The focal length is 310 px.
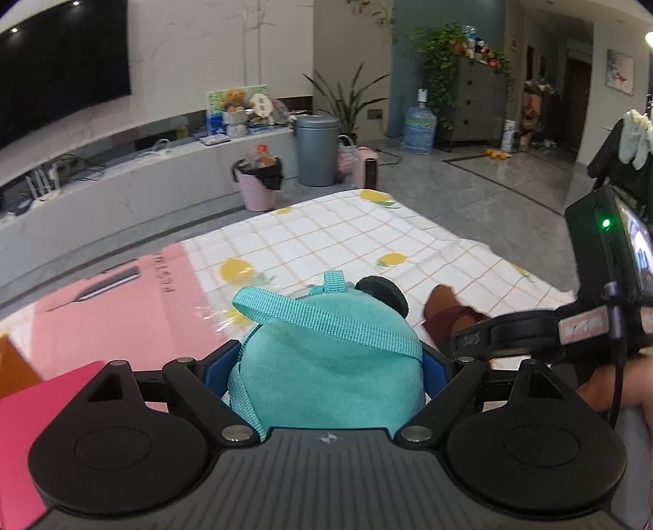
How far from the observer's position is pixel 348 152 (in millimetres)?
1729

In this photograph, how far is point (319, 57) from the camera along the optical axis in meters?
1.65

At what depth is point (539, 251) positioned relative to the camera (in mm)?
1196

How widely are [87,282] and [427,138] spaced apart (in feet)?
8.15

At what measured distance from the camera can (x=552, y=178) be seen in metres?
2.21

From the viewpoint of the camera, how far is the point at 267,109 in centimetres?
158.5

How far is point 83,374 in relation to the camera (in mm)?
132

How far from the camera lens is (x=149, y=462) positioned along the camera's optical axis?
0.04 metres

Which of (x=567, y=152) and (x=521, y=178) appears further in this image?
(x=567, y=152)

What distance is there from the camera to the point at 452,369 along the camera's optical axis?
9.5 centimetres

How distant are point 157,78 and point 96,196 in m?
0.70

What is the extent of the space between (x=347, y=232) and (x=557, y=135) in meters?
5.43

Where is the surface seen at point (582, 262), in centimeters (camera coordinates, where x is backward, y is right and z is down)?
(-10.9, 12.3, -0.4)

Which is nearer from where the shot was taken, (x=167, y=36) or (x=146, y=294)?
(x=146, y=294)

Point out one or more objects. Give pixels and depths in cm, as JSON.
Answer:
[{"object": "teal plush", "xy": [326, 367], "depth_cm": 10.5}]

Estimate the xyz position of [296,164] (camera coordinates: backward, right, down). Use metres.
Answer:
(-1.680, -0.179, -0.611)

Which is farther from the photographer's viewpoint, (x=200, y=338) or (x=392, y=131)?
(x=392, y=131)

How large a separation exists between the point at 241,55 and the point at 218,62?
14.2cm
